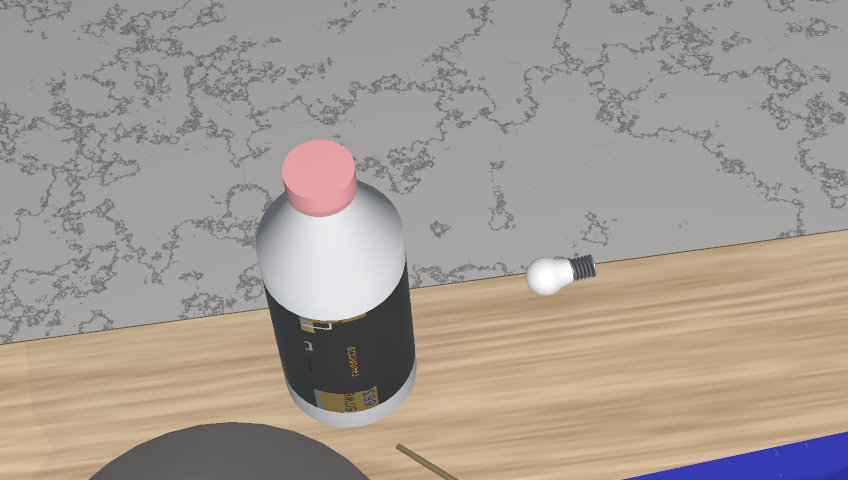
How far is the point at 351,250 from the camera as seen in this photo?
28.66 inches

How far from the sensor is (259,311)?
0.870 m

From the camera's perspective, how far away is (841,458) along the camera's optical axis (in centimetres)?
57.0

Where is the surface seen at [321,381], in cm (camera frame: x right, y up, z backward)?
(-4.7, -6.5, -79.7)

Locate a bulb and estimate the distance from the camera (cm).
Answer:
(557,273), 85.5 cm

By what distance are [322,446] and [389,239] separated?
4.82 inches

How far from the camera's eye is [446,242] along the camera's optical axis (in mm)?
1694

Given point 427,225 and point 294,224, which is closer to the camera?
point 294,224

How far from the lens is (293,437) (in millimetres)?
813

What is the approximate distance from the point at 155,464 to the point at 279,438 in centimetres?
5.9

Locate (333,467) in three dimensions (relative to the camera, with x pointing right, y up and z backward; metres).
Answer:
(-0.042, -0.105, -0.805)

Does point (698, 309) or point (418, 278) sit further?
point (418, 278)

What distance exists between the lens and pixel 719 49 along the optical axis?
181.2 cm

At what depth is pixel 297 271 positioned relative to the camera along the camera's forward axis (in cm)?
73.3

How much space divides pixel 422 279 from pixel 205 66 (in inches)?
13.98

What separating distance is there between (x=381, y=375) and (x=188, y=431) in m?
0.097

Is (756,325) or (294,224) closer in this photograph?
(294,224)

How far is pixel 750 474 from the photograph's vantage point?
0.569 meters
